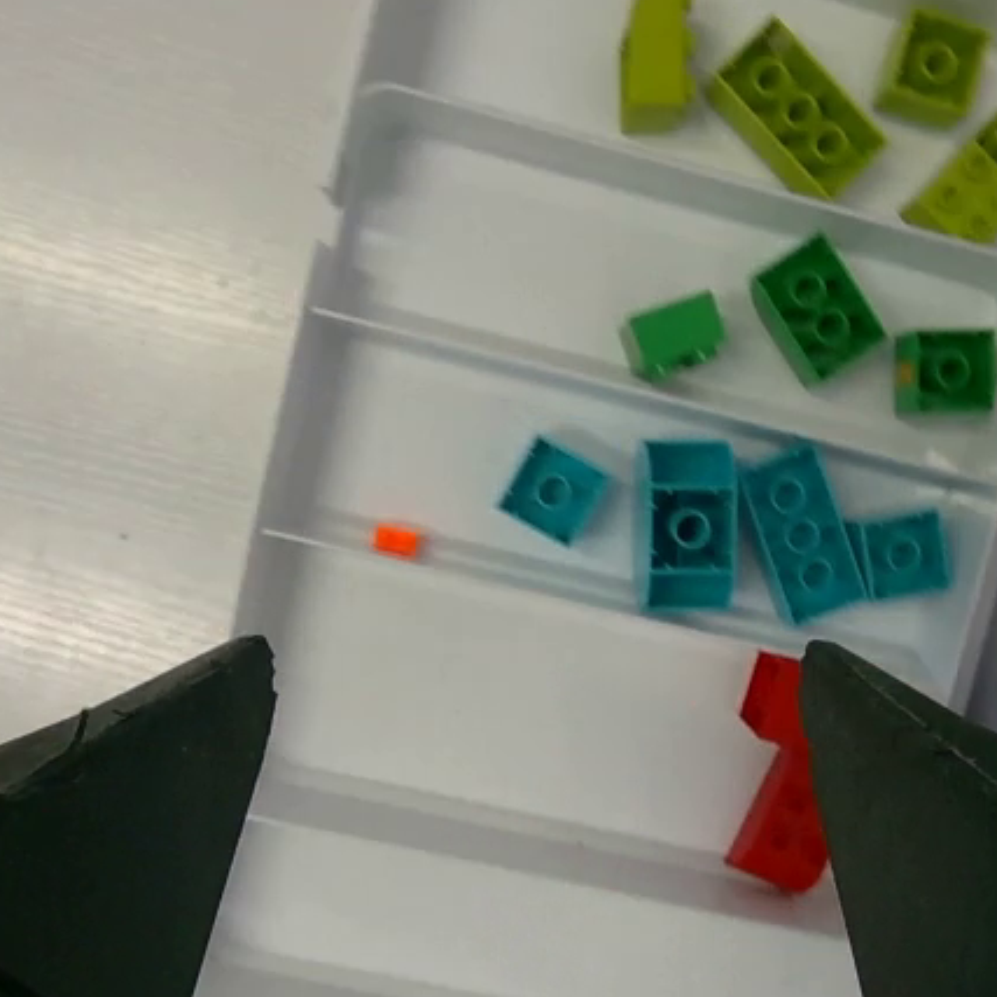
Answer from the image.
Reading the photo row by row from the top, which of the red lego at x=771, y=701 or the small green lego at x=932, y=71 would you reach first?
The small green lego.
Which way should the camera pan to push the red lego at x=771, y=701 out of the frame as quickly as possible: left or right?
Left.
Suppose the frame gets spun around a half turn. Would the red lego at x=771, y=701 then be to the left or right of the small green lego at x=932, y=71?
Right.
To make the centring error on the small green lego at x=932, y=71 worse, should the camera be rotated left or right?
Left.
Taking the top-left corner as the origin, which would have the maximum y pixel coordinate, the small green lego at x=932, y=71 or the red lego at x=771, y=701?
The red lego.
